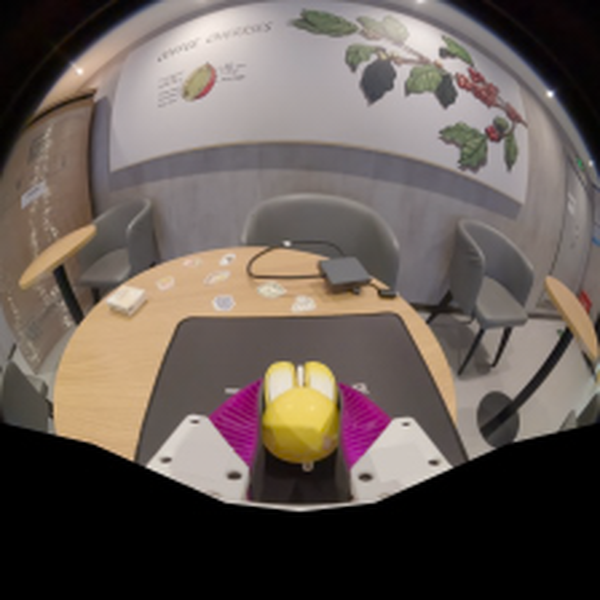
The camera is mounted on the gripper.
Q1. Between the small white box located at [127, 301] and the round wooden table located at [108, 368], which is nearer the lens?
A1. The round wooden table, I think.

